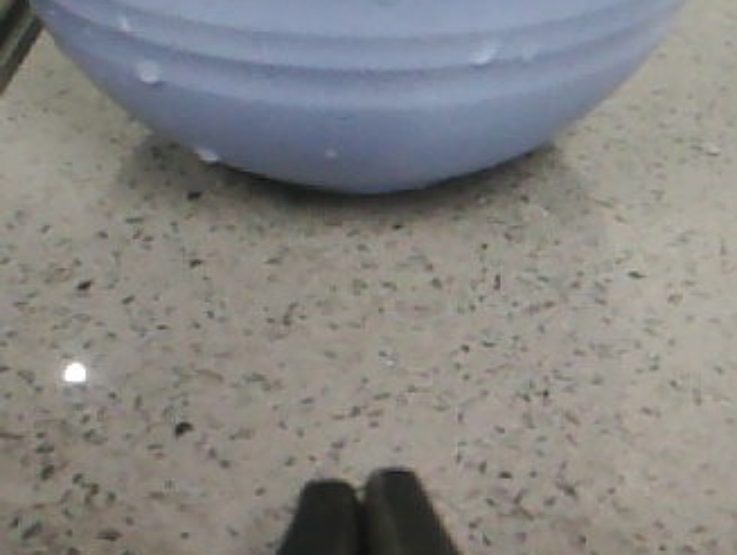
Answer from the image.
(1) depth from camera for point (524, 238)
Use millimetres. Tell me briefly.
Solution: Point (524, 238) sits 219 millimetres from the camera.
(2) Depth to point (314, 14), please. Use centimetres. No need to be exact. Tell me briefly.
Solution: Along the camera's viewing axis, point (314, 14) is 16 centimetres out.
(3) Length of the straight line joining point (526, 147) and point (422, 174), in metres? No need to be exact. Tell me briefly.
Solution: The distance separating point (526, 147) and point (422, 174) is roughly 0.02 metres.
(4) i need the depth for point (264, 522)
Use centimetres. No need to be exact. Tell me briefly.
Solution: Relative to the camera, point (264, 522) sits at a depth of 16 centimetres.
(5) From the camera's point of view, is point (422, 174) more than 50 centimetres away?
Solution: no
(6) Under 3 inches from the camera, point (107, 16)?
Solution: no
